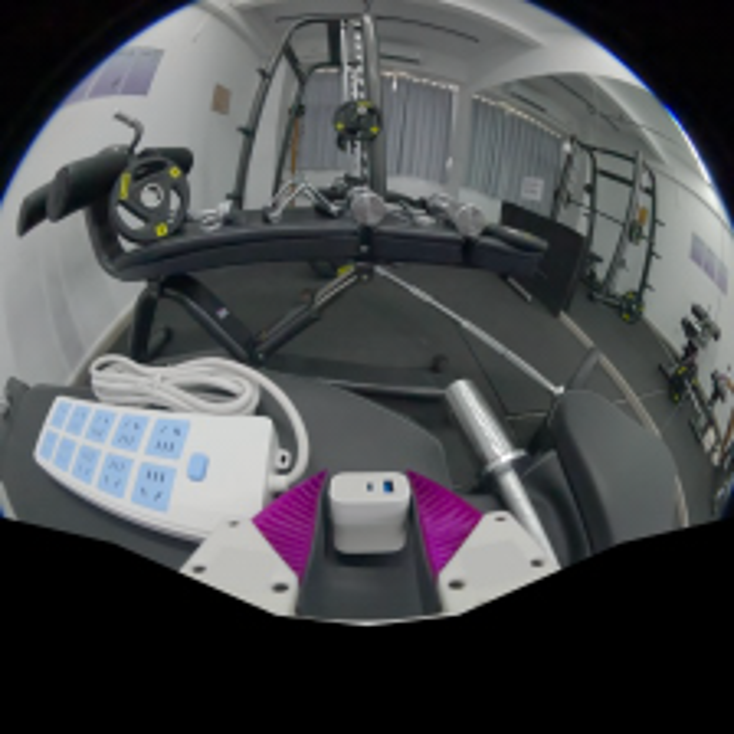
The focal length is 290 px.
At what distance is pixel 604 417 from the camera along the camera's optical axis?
0.28 metres

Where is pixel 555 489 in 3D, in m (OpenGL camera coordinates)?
(0.212, -0.140, -0.247)

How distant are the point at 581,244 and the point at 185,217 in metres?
2.20

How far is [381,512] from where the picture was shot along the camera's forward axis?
0.13 m

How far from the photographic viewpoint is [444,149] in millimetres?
3214

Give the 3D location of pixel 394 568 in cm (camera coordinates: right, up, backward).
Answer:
(1.8, -13.5, -15.6)

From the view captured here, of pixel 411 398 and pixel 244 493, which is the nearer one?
pixel 244 493

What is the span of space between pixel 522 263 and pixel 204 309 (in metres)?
0.87

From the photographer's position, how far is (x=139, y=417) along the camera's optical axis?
7.05 inches

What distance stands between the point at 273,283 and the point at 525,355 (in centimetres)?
157.0

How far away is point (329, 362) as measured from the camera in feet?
3.48

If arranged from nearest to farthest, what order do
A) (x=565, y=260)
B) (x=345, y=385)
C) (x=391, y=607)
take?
(x=391, y=607)
(x=345, y=385)
(x=565, y=260)

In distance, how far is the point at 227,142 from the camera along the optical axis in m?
1.96

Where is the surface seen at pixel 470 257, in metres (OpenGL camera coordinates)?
(0.245, 0.259, -0.620)

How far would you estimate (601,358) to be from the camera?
54.68 inches

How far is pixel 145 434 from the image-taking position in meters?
0.17

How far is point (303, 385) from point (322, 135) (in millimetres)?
4201

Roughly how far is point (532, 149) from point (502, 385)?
15.313 ft

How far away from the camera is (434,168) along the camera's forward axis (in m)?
3.43

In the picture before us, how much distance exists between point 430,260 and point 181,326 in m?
1.29

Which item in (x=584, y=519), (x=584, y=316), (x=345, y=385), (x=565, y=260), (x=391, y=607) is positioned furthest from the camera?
(x=584, y=316)

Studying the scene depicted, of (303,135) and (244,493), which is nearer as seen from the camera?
(244,493)
